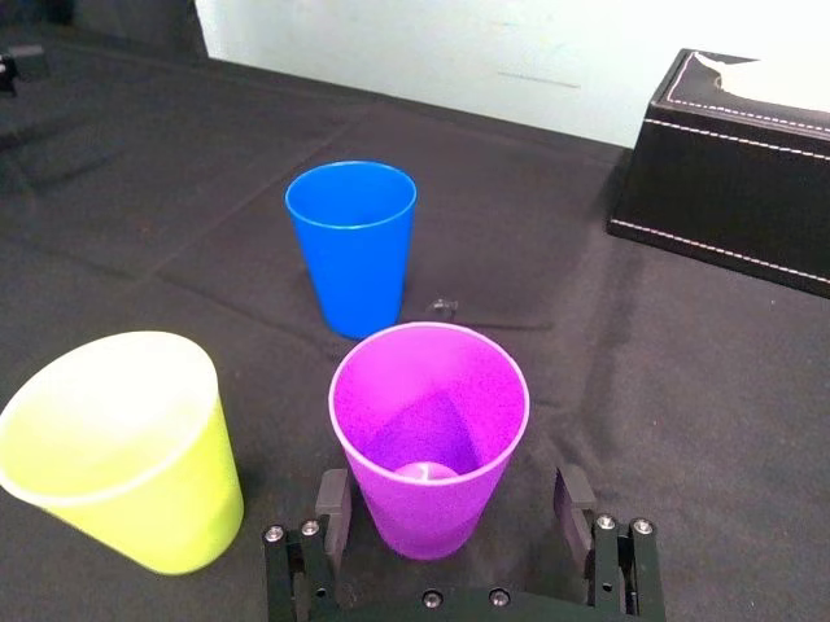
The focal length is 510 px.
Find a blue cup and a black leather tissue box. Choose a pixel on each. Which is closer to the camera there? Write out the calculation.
Blue cup: pixel (352, 245), depth ≈ 23.7 cm
Black leather tissue box: pixel (739, 170), depth ≈ 30.3 cm
Comparison: 23.7 < 30.3
Answer: blue cup
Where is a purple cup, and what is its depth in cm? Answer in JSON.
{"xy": [428, 434], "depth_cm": 22.1}
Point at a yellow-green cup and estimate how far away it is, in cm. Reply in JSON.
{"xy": [123, 447], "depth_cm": 19.9}
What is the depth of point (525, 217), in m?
0.386
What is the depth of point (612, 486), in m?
0.230
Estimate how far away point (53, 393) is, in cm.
16.7
